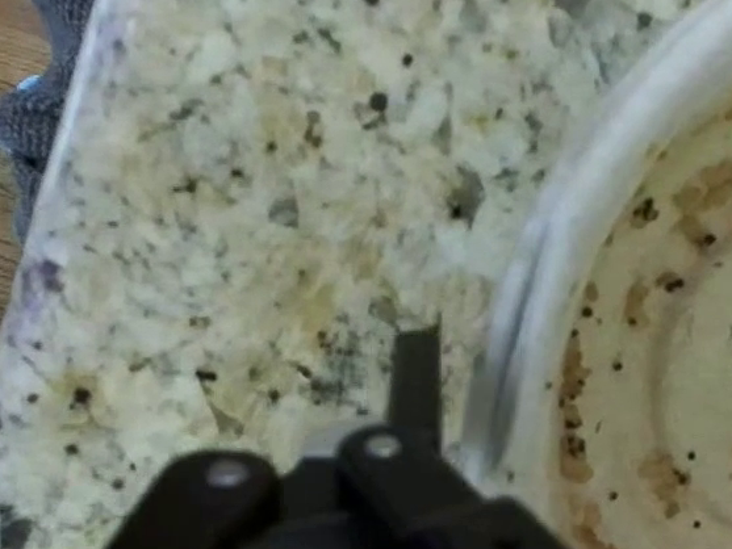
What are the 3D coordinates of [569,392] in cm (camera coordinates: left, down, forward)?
(-4.5, 2.6, 21.1)

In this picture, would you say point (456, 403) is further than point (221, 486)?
Yes

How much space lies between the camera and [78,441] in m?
0.217

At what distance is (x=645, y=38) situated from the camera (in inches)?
8.84

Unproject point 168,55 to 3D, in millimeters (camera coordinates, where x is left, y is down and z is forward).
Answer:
(41, -46, 210)

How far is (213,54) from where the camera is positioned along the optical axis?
0.693 ft

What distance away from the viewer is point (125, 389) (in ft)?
0.713

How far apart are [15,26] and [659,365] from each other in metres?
1.028

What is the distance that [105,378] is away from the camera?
0.216 meters

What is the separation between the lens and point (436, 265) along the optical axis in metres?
0.224

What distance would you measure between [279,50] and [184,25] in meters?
0.020

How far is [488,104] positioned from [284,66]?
1.83 inches

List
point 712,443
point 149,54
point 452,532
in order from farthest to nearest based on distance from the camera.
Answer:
point 712,443 > point 149,54 > point 452,532

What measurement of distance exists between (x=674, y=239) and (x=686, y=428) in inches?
1.91

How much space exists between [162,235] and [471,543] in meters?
0.137

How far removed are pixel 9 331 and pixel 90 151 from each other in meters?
0.044

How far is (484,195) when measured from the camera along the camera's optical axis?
0.734 ft

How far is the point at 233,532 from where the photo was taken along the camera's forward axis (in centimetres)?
10.5

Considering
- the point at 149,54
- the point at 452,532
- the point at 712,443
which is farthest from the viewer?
the point at 712,443

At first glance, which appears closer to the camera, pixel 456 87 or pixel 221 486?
pixel 221 486

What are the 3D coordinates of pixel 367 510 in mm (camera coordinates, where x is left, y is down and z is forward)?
(0, 27, 112)

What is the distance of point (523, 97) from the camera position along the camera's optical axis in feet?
0.728

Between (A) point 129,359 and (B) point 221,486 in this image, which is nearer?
(B) point 221,486
